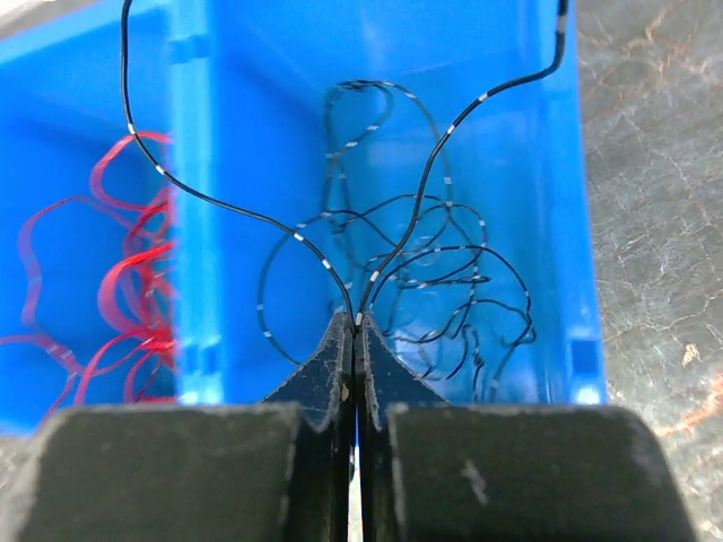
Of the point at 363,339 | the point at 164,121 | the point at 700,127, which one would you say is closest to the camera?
the point at 363,339

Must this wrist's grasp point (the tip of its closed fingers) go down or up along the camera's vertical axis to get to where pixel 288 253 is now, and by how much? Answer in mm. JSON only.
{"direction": "up", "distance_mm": 28}

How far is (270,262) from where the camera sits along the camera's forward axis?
22.0cm

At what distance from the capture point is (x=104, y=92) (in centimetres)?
25.8

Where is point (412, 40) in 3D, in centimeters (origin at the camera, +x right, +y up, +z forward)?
(2.8, 12.0, 22.6)

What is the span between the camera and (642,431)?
0.109ft

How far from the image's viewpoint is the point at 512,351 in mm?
239

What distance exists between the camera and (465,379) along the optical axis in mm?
247

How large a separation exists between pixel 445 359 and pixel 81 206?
255 millimetres

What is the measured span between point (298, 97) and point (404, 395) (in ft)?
0.692

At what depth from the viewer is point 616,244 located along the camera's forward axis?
0.226m

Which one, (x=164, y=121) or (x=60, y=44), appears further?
(x=164, y=121)

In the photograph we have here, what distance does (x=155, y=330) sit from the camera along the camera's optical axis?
0.318 metres

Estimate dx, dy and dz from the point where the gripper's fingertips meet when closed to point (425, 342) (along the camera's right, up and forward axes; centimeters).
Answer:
(4.0, -2.3, 10.6)

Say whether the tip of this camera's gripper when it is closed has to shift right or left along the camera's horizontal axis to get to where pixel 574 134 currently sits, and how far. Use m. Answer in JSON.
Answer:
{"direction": "right", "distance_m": 0.068}

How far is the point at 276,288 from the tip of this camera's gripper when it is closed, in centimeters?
8.4

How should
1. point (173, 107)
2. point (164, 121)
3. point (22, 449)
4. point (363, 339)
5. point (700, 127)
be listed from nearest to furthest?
1. point (363, 339)
2. point (173, 107)
3. point (700, 127)
4. point (164, 121)
5. point (22, 449)

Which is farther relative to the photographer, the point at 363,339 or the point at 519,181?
the point at 519,181

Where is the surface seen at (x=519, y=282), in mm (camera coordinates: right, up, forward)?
(86, -6, 239)

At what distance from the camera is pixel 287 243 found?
23.5cm

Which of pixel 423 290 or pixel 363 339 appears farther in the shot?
pixel 423 290

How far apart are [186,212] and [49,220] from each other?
0.486ft

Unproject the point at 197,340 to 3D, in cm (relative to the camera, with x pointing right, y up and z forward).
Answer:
(-6.7, -2.8, 18.0)

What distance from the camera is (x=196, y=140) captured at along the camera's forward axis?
184 mm

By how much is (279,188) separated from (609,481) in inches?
8.56

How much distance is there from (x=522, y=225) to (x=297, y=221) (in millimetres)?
122

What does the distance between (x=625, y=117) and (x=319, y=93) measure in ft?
0.548
